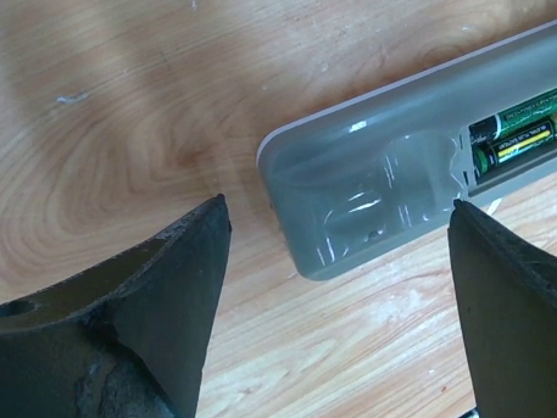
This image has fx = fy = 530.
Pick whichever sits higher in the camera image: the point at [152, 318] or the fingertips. the fingertips
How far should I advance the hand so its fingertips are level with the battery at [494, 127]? approximately 24 mm
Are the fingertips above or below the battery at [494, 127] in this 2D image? below
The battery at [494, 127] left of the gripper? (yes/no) no
